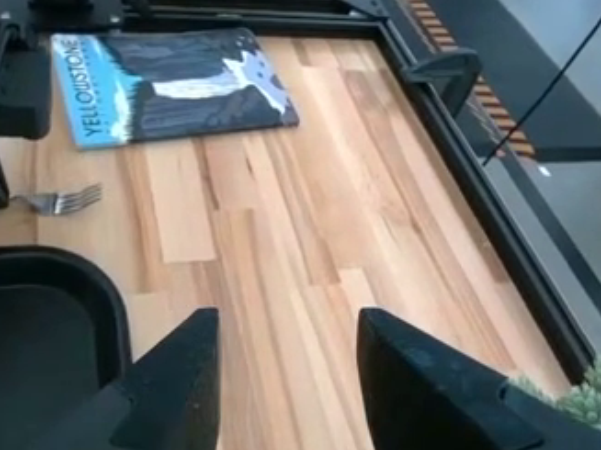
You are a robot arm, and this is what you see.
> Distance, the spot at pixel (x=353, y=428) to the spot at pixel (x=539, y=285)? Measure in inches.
8.4 inches.
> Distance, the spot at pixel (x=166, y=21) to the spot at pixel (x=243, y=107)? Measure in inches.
5.9 inches.
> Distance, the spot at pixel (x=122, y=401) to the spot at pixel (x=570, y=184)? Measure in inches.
87.3 inches.
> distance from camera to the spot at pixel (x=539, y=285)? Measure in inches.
20.2 inches.
